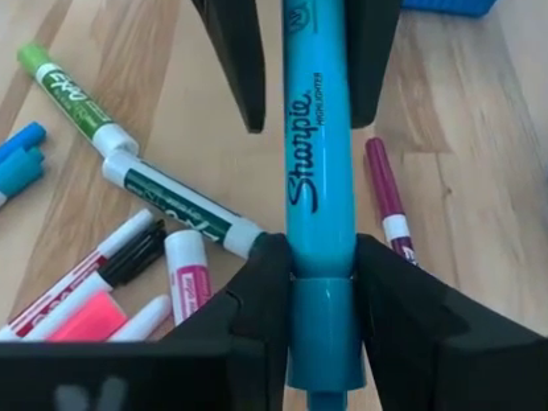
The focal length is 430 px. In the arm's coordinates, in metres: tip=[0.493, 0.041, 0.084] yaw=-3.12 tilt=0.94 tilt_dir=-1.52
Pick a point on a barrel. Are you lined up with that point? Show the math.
Barrel: at (317, 264)
Where the gripper would land if lowered straight down: (321, 248)
Gap right in the image ≈ -0.002 m
Gap up in the image ≈ -0.009 m
Image right, in the arm's axes = (cos(yaw), sin(yaw)) = (cos(-3.12), sin(-3.12)) = (-1.000, -0.022)
Image up, in the arm's axes = (-sin(yaw), cos(yaw)) = (0.022, -1.000)
Move = gap right × image right + gap up × image up = -0.002 × (-1.000, -0.022) + (-0.009) × (0.022, -1.000) = (0.002, 0.009) m
Target = tip + move = (0.493, 0.041) + (0.002, 0.009) = (0.495, 0.050) m
Distance to move = √(0.002² + 0.009²) = 0.009 m
Lined up (within 0.02 m)? 0.009 < 0.02, so yes
